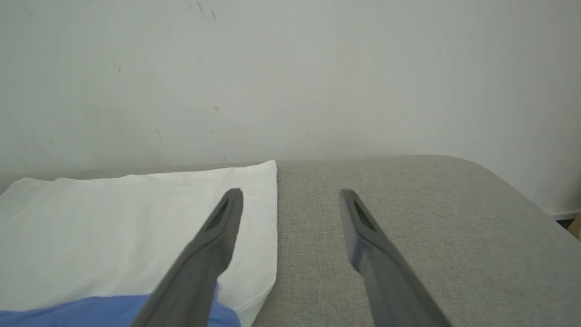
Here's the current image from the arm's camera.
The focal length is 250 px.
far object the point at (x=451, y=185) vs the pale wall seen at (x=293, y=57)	The pale wall seen at (x=293, y=57)
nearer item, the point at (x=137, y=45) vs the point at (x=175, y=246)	The point at (x=175, y=246)
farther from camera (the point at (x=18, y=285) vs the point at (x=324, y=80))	The point at (x=324, y=80)
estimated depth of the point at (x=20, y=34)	394 millimetres
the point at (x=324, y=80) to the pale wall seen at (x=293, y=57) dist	70 millimetres
